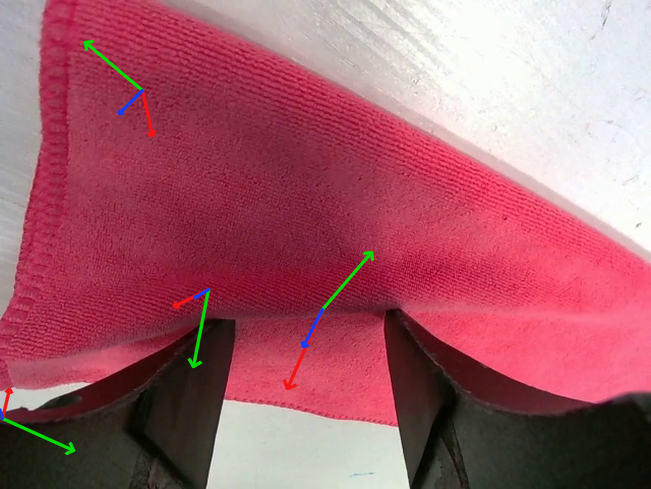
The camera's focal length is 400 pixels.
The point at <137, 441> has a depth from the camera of 7.0 centimetres.
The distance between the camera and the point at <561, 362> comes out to 19.4 centimetres.
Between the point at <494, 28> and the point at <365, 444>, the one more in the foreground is the point at <494, 28>.
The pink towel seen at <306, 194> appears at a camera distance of 12.0 centimetres.
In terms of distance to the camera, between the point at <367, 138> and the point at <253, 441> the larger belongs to the point at <253, 441>.
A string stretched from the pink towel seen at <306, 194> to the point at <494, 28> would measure 6.8 centimetres.
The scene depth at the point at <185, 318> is 13.5 centimetres.
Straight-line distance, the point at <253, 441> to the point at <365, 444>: 6.4 centimetres.
